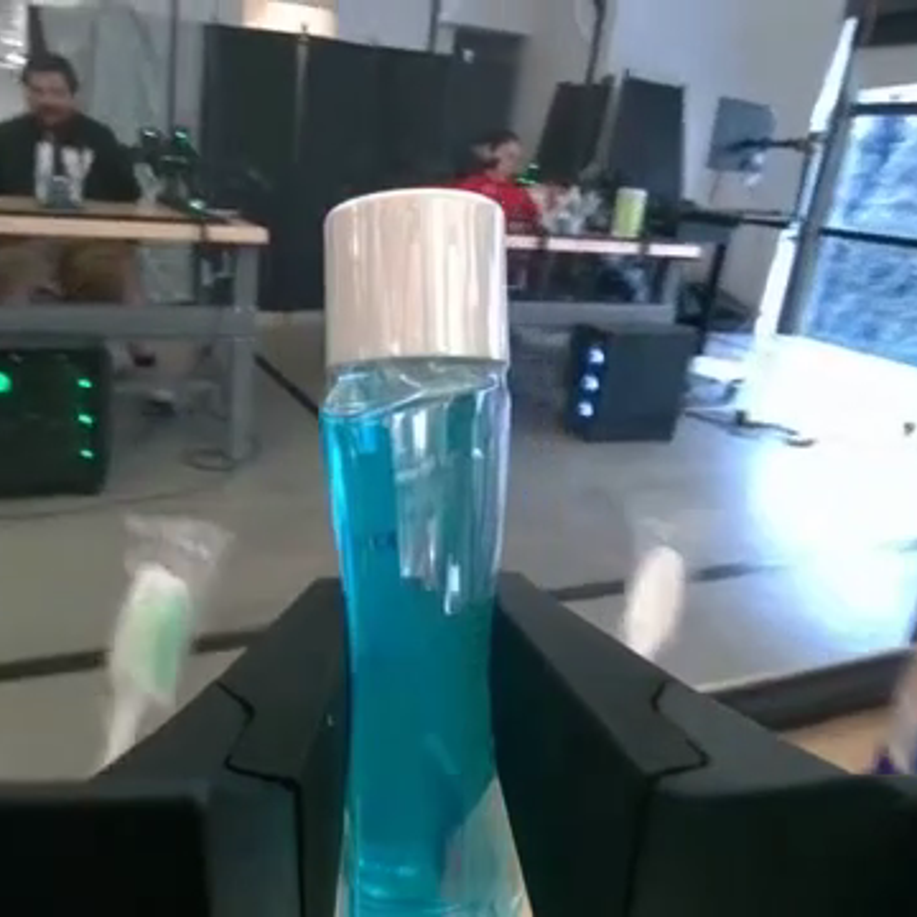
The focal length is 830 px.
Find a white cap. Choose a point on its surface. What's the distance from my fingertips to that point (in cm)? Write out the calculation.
Where the fingertips would meet: pixel (420, 610), depth ≈ 11.0 cm
White cap: pixel (416, 240), depth ≈ 9.4 cm
Forward = object depth - fingertip depth = 9.4 - 11.0 = -1.6 cm
Right of the fingertips ≈ -0.2 cm
Down from the fingertips ≈ -4.5 cm
Total distance = √(forward² + right² + down²) = √((-1.6)² + (-0.2)² + (-4.5)²) = 4.8 cm
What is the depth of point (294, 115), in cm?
400.0
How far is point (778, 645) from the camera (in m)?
2.239
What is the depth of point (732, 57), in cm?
450.8
